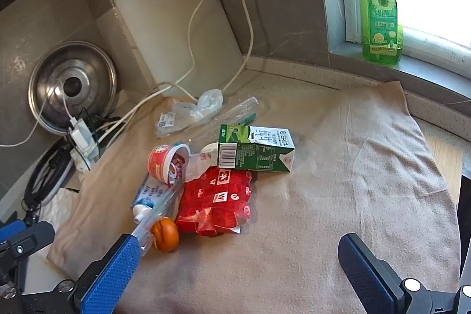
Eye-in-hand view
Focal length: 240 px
Measured end to end, the green carton is approximately 10.1cm.
Comparing the green soap bottle and the red wrapper at pixel [215, 206], the smaller distance from the camera belongs to the red wrapper.
The red wrapper at pixel [215, 206] and the green soap bottle at pixel [381, 28] are 43.9cm apart.
